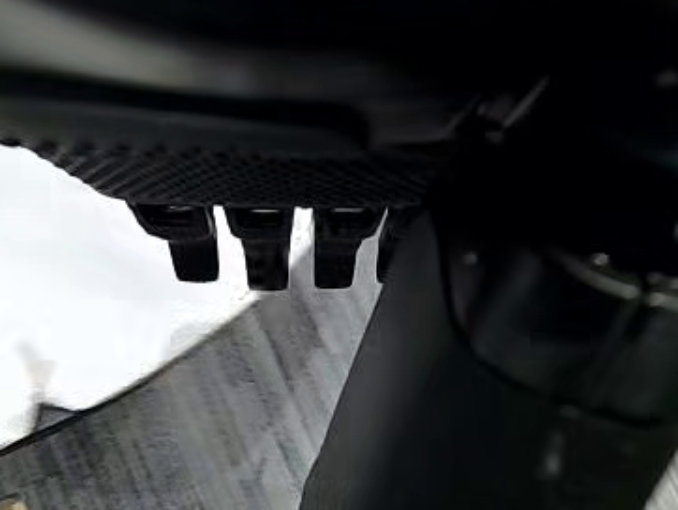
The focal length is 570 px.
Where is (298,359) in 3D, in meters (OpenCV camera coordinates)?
(-0.051, 0.138, 0.739)

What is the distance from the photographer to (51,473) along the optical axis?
0.598 metres

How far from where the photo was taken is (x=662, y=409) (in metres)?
0.048

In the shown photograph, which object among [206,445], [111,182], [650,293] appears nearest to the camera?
[650,293]

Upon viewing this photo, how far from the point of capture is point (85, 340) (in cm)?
25.3

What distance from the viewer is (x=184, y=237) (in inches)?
5.46

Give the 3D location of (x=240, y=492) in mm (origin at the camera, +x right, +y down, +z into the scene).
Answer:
(-119, 289, 655)

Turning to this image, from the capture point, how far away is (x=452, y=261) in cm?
5.2

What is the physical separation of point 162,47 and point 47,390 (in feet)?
0.754

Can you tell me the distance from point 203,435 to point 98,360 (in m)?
0.454

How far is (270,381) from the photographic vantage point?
2.348 ft

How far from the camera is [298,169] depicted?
7.2 centimetres

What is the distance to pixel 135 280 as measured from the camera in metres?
0.271

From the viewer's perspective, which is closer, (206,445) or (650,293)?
(650,293)

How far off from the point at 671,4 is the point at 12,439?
0.842ft

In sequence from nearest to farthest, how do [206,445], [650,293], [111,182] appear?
1. [650,293]
2. [111,182]
3. [206,445]

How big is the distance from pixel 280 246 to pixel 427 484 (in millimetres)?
114

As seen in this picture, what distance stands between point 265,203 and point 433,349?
0.044m

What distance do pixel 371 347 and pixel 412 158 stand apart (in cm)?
2.1

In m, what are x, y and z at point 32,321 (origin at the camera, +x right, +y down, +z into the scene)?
(-0.136, 0.030, 0.248)

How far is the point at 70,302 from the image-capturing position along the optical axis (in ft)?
0.842

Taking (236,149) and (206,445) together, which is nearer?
(236,149)
